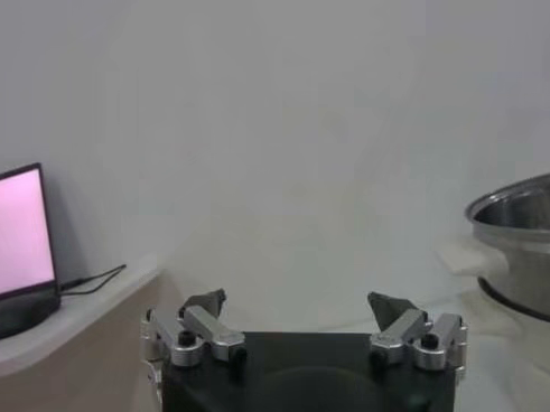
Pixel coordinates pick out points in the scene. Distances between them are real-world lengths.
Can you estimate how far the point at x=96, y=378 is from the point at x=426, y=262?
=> Approx. 701 mm
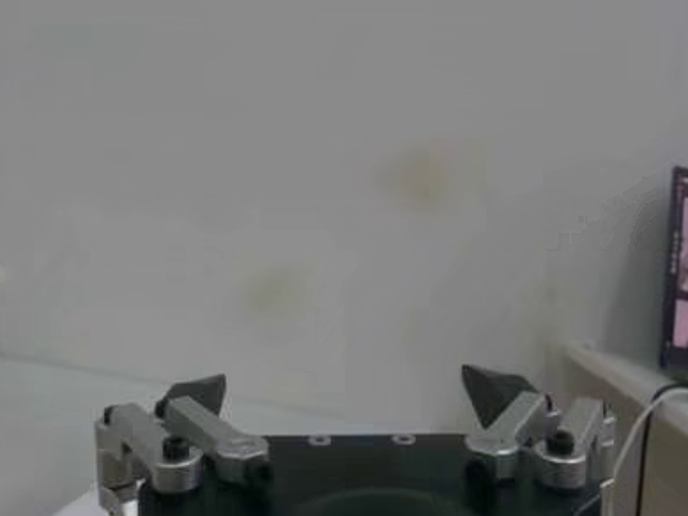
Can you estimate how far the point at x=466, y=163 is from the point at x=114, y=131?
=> Approx. 433 mm
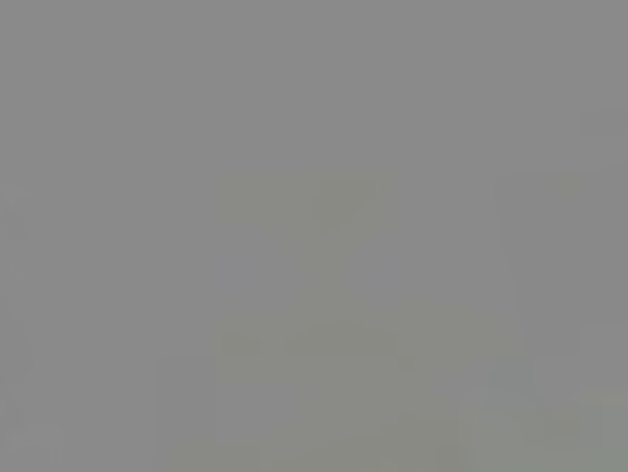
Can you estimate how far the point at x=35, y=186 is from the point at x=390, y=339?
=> Approx. 287 mm
